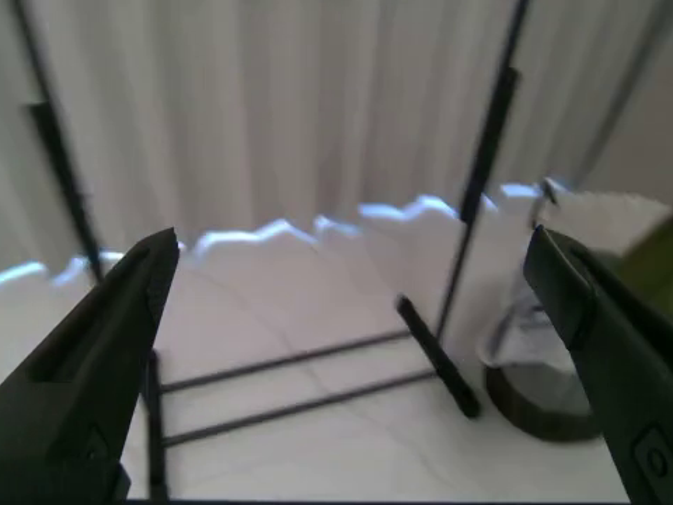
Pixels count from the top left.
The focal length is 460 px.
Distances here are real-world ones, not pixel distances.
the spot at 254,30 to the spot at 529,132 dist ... 1.13m.
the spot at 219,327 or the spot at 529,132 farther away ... The spot at 529,132.
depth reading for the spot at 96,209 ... 1.34m.
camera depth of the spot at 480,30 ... 1.42m.
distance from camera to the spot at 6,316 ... 1.25m.
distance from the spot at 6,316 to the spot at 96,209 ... 0.39m.
